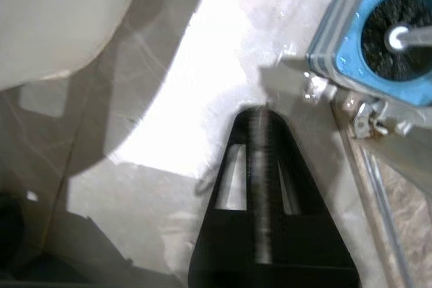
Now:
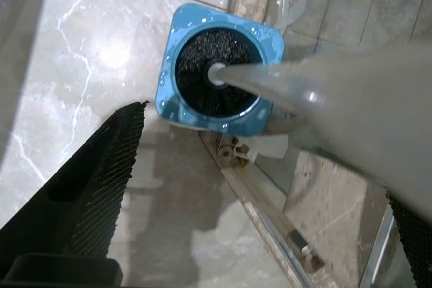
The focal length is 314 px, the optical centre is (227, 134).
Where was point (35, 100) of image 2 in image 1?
[194, 45]
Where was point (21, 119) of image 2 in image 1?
[178, 60]
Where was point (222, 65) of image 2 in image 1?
[405, 30]
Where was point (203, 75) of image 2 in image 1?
[383, 38]
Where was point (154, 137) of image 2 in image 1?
[290, 99]
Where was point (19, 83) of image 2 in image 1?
[184, 28]
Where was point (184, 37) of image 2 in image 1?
out of view
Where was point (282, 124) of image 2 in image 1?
out of view
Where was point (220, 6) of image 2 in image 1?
out of view
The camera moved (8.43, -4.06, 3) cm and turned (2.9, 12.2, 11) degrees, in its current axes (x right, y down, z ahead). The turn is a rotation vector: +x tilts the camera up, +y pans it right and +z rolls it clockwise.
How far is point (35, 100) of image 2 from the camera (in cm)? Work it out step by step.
In image 1: (194, 45)
Lens distortion: small
With the camera's turn undone = (194, 45) rotated by (-2.9, -12.2, -11) degrees = (109, 73)
Parallax in x = 109 - 35 = 74 px
Pixels from centre = 109 - 227 = -118 px
Depth = (focal length · move right - pixels from centre · move ahead) / parallax = (314 · 8.43 - (-118) · 3) / 74 = (2647.02 - (-354)) / 74 = 3001.02 / 74 = 40.6 cm
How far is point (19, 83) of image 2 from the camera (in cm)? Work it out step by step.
In image 1: (184, 28)
Lens distortion: small
With the camera's turn undone = (184, 28) rotated by (-2.9, -12.2, -11) degrees = (95, 57)
Parallax in x = 95 - 19 = 76 px
Pixels from centre = 95 - 227 = -132 px
Depth = (focal length · move right - pixels from centre · move ahead) / parallax = (314 · 8.43 - (-132) · 3) / 76 = (2647.02 - (-396)) / 76 = 3043.02 / 76 = 40.0 cm
